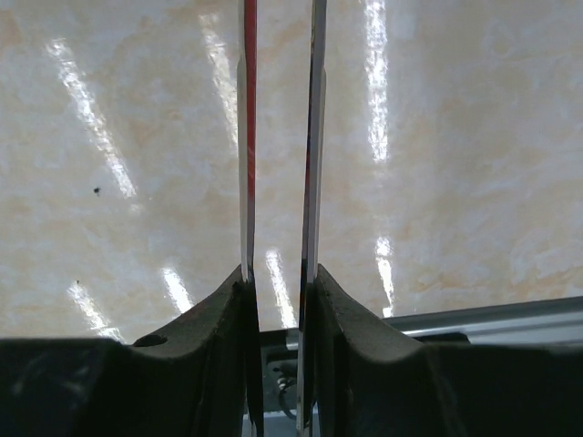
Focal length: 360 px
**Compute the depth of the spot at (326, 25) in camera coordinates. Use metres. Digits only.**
0.198

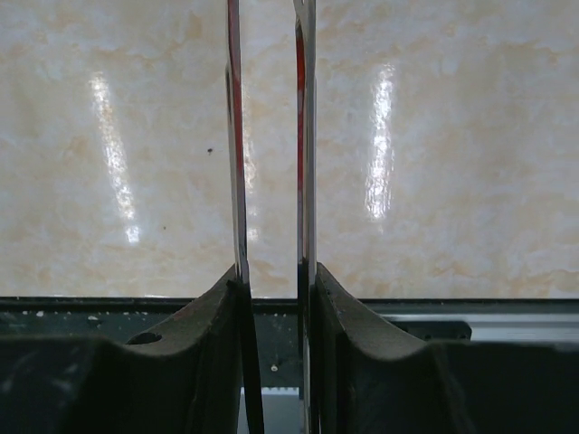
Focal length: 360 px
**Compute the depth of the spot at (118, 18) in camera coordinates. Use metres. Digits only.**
0.298

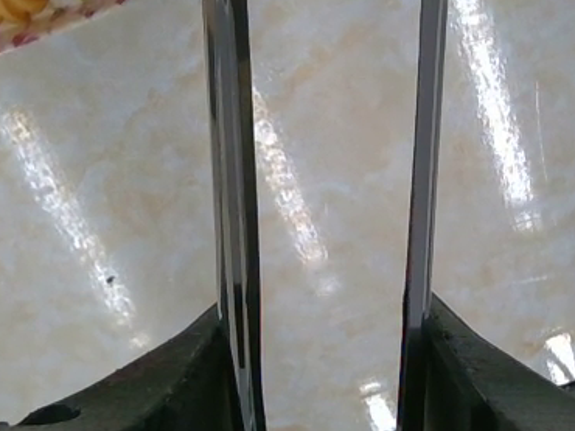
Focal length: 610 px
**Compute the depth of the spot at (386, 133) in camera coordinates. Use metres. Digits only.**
0.339

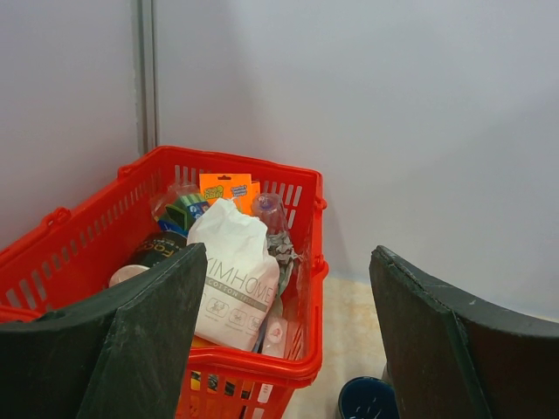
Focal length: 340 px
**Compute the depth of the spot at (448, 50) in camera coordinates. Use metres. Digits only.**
0.544

